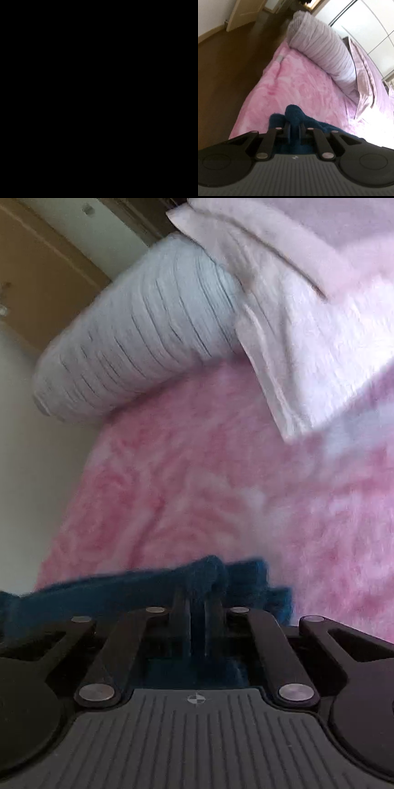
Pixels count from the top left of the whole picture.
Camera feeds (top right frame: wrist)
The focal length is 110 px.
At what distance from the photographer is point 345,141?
80 millimetres

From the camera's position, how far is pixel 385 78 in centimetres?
176.7

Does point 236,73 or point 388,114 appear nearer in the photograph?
point 388,114

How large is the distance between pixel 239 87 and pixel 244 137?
28.95 inches

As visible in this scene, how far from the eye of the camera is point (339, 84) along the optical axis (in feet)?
1.374

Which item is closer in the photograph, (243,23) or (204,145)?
(204,145)

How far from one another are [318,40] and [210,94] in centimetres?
67.6

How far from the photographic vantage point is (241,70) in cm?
78.6

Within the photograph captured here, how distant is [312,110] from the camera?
0.242m

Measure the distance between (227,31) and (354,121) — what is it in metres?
1.306

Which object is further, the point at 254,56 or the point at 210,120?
the point at 254,56

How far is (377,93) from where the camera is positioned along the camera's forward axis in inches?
14.12

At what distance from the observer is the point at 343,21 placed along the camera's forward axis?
125.0cm

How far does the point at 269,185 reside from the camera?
0.123 feet

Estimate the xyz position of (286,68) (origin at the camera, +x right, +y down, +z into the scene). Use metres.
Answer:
(-0.022, -0.070, 0.260)

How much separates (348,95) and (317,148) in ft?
1.403

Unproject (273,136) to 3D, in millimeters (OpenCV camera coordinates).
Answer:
(-18, 31, 86)
